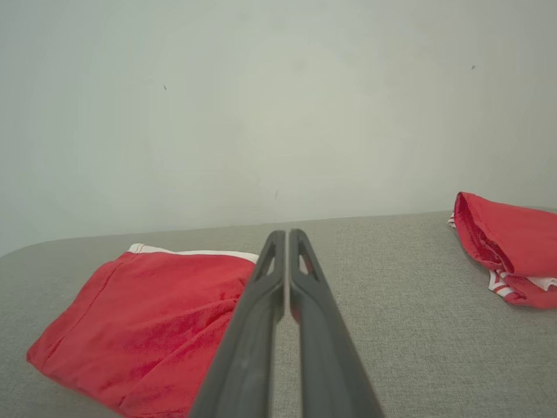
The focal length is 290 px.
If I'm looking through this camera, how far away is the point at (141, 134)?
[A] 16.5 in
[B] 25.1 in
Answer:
[B] 25.1 in
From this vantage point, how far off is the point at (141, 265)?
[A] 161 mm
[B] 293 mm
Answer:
[B] 293 mm
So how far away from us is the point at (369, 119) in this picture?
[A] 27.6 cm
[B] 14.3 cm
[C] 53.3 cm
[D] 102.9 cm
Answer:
[C] 53.3 cm
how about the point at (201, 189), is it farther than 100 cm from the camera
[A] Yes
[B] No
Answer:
[B] No
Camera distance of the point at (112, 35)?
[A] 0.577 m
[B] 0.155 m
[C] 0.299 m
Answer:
[A] 0.577 m
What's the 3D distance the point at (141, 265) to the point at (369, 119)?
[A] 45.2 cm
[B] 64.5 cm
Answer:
[A] 45.2 cm
